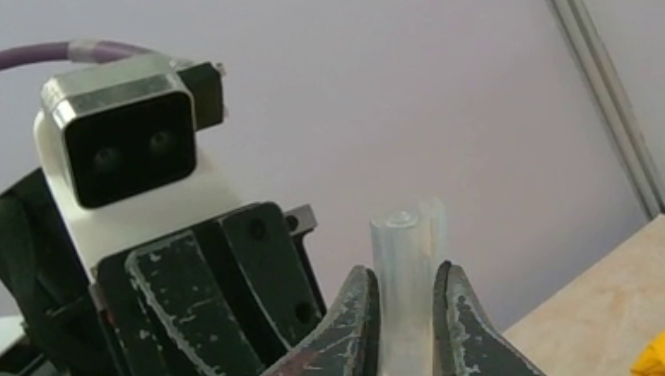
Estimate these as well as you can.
Depth-wise, which is further back, the point at (245, 335) or the point at (421, 113)?
(A) the point at (421, 113)
(B) the point at (245, 335)
A
Which sits further from the lens, the point at (659, 16) or the point at (534, 125)?
(A) the point at (659, 16)
(B) the point at (534, 125)
B
is the point at (590, 183) behind the point at (298, 265) depth-wise
(A) Yes
(B) No
A
Find the distance between the point at (467, 36) and the camera.
(A) 89.2 centimeters
(B) 59.4 centimeters
A
Can you estimate how far the point at (659, 16) is from the point at (590, 183)?
(A) 48.8 centimeters
(B) 12.9 centimeters
(C) 25.1 centimeters
C
